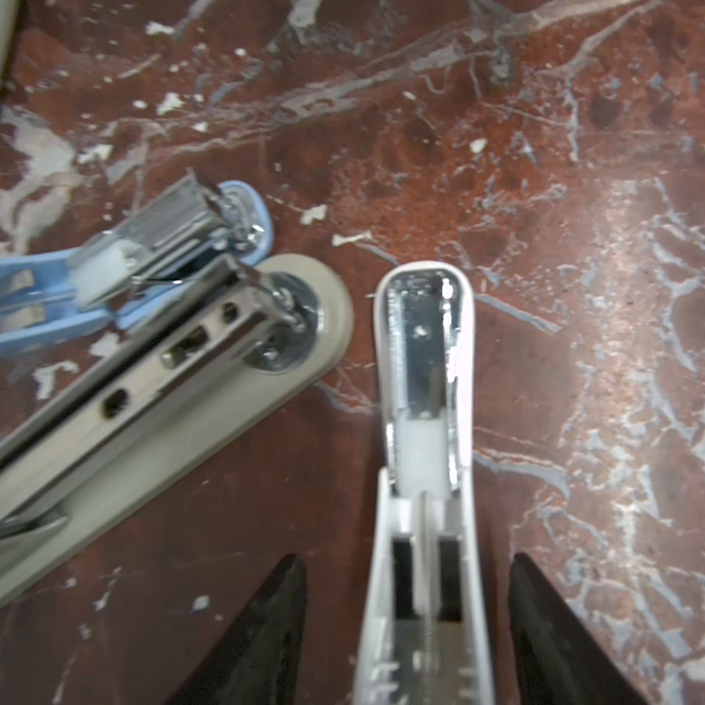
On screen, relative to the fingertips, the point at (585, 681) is lower.
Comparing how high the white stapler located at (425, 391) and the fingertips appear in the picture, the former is higher.
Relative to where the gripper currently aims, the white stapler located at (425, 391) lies 1 cm right and 3 cm up.
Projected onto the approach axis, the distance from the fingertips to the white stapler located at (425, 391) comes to 4 cm.
